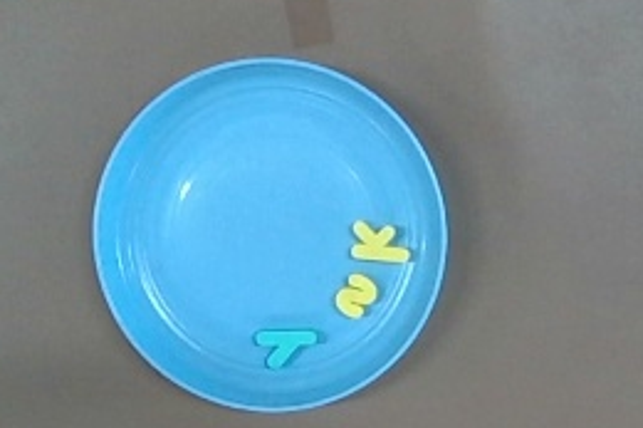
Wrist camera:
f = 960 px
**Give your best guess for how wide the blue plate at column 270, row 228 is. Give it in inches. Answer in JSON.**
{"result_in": 7.8}

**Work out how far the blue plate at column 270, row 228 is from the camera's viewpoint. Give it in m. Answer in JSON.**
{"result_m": 0.554}

